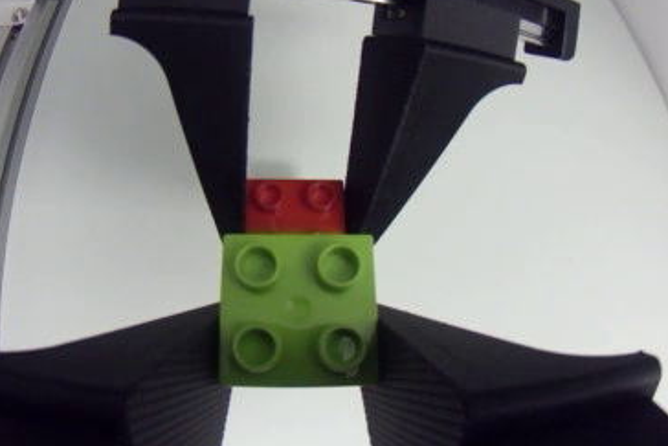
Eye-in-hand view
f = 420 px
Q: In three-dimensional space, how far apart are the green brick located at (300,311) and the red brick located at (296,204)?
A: I get 51 mm.
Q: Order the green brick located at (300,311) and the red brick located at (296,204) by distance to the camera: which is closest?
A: The green brick is closer.
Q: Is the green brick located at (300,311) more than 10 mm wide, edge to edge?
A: yes
